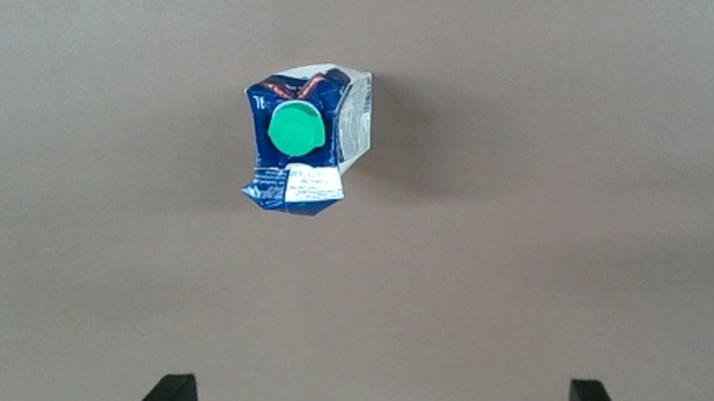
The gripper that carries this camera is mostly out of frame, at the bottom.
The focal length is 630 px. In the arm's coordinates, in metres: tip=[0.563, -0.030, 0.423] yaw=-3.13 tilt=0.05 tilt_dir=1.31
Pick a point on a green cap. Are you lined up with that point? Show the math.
Green cap: pixel (294, 129)
Spot straight below the gripper: (420, 155)
Gap right in the image ≈ -0.071 m
Gap up in the image ≈ 0.046 m
Image right, in the arm's axes = (cos(yaw), sin(yaw)) = (cos(-3.13), sin(-3.13)) = (-1.000, -0.012)
Image up, in the arm's axes = (-sin(yaw), cos(yaw)) = (0.012, -1.000)
Move = gap right × image right + gap up × image up = -0.071 × (-1.000, -0.012) + 0.046 × (0.012, -1.000) = (0.072, -0.045) m
Target = tip + move = (0.563, -0.030) + (0.072, -0.045) = (0.635, -0.075) m
Length of the move = √(0.072² + (-0.045)²) = 0.085 m
Lined up (within 0.02 m)? 0.085 ≥ 0.02, so no
